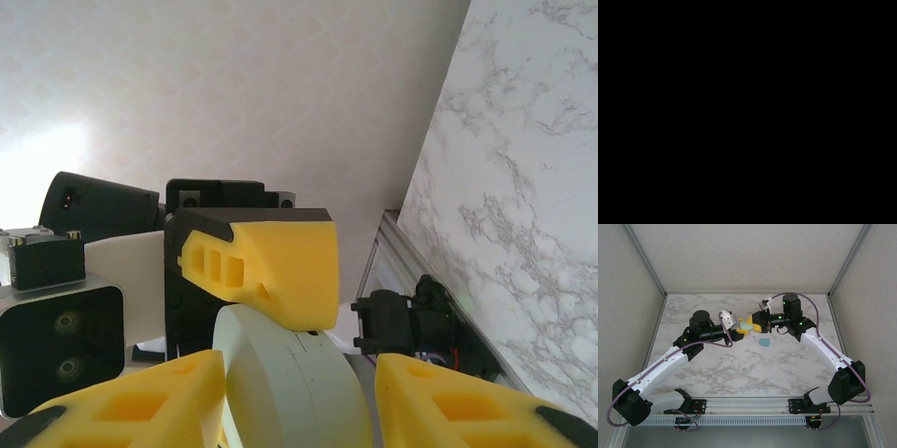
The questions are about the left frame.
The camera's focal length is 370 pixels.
Q1. What is the depth value of the case near column 290, row 383? A rough figure will do. Tell me briefly.
A1. I'd estimate 8 centimetres.

